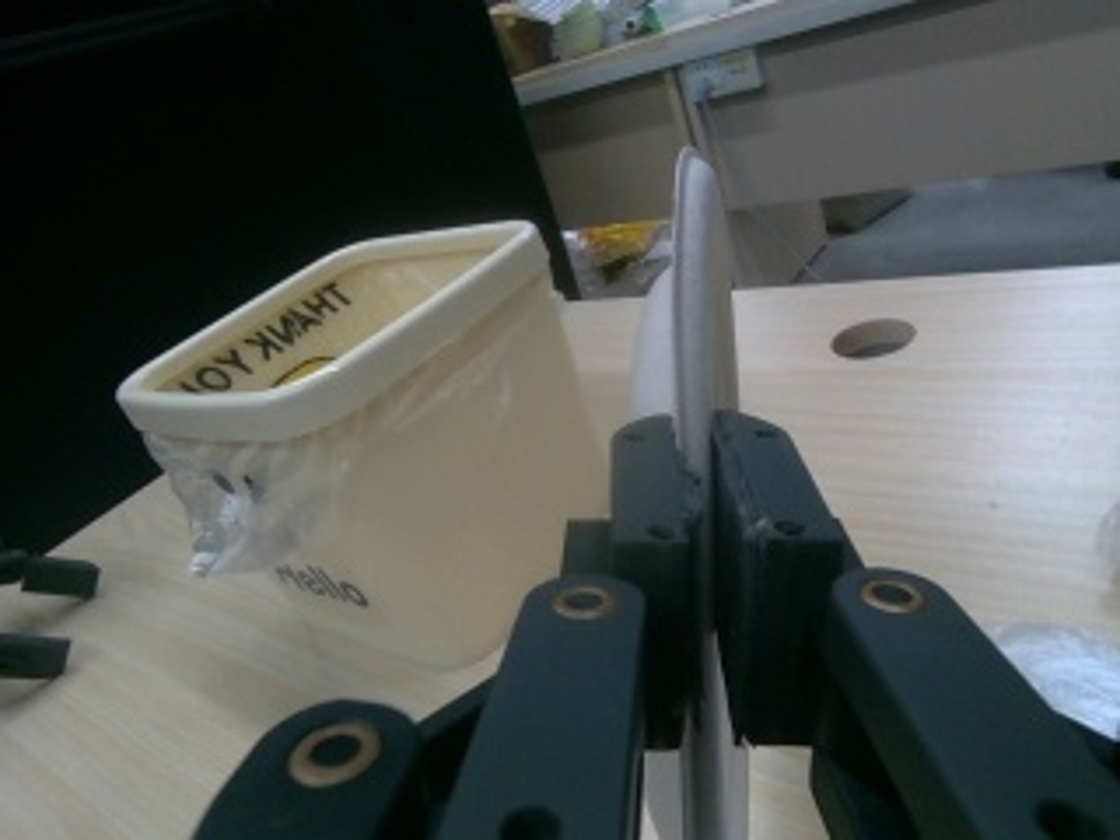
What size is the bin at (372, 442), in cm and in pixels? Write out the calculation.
Real size ≈ 18.2 cm
Opposite edges: (191, 549), (576, 381)
Apparent size = √((576 - 191)² + (549 - 381)²) = 420 px
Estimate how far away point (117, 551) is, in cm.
54.7
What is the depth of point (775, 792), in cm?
24.0
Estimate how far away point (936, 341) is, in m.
0.436
